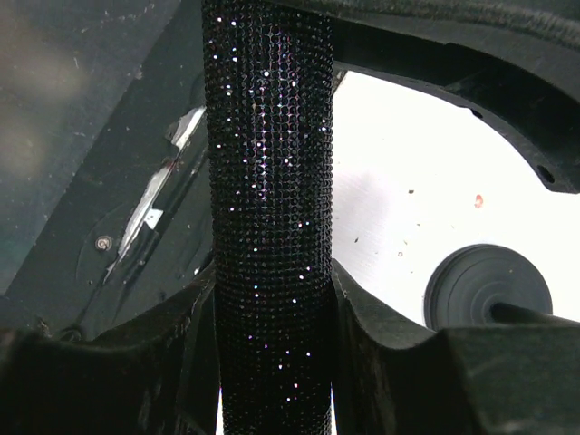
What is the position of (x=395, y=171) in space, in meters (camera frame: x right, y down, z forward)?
(0.089, -0.041, 0.307)

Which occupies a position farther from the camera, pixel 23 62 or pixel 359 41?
pixel 23 62

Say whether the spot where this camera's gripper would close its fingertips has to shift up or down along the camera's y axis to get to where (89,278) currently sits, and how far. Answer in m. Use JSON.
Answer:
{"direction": "down", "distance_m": 0.026}

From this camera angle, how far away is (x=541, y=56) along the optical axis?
3.05 inches

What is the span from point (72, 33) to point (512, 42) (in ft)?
1.064

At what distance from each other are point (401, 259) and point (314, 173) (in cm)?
22.2

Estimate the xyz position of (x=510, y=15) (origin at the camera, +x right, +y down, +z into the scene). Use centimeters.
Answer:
(4.7, -4.4, 7.6)

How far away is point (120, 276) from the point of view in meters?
0.277

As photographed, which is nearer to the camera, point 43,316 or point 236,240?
point 236,240

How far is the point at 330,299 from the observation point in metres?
0.111

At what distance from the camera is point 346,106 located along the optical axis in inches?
12.03

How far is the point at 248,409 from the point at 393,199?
0.252m

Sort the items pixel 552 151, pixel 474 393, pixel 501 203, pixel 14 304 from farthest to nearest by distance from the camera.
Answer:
pixel 501 203 > pixel 14 304 > pixel 552 151 > pixel 474 393

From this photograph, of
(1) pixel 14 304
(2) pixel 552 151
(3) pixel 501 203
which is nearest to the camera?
(2) pixel 552 151

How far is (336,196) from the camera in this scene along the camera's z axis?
300 millimetres

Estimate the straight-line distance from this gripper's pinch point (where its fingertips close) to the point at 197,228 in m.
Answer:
0.156

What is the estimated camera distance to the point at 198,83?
29.1cm

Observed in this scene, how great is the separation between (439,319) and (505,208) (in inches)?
4.59

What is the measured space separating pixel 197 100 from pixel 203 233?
4.30 inches

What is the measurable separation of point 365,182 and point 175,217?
0.526 feet

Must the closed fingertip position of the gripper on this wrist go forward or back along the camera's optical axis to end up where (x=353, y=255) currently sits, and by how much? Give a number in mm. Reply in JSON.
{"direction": "forward", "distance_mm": 150}

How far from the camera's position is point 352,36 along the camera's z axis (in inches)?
4.21

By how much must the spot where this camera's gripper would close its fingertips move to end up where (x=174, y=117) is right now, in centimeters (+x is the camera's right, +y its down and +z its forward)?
(-9.0, -10.3, 13.9)

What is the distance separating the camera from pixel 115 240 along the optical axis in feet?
0.913

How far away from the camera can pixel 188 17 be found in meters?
0.293

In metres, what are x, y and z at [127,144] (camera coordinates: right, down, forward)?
(-0.132, -0.060, 0.283)

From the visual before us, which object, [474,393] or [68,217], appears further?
[68,217]
